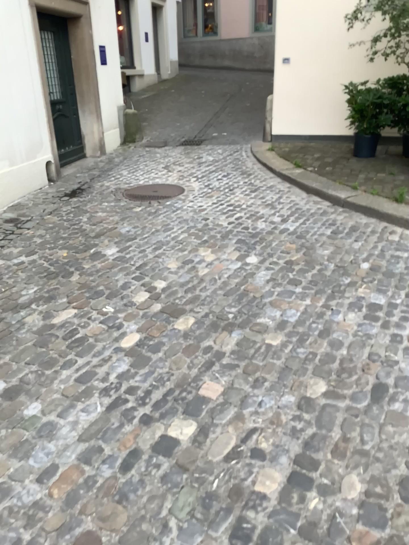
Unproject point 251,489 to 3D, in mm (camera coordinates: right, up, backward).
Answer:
(172, -803, -1602)

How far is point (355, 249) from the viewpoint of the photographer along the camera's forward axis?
352 cm

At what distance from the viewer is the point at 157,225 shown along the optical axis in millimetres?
4105

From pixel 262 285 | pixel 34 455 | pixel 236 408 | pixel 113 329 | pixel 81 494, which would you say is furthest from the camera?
pixel 262 285

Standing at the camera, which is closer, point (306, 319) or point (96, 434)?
point (96, 434)

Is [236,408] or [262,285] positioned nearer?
[236,408]

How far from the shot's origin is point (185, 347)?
239 centimetres

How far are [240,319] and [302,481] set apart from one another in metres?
1.12

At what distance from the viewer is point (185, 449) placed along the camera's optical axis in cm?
177

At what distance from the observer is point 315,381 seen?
2107 mm

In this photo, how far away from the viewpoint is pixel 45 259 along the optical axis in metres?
3.54

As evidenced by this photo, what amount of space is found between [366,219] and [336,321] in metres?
1.91

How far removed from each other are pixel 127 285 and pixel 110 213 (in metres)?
1.67

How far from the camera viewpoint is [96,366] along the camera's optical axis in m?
2.27

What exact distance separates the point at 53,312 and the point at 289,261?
1.70 m

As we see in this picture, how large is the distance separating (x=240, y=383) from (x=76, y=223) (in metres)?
2.76

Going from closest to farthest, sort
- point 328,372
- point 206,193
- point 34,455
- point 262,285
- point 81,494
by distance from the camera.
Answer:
1. point 81,494
2. point 34,455
3. point 328,372
4. point 262,285
5. point 206,193

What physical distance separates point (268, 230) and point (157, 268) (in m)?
1.16

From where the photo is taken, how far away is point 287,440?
1793 millimetres

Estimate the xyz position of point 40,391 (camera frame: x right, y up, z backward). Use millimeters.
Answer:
(-775, -595, -2115)

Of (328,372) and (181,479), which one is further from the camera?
(328,372)

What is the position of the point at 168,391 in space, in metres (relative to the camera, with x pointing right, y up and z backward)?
(-0.16, -0.58, -2.08)

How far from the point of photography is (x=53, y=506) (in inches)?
61.8
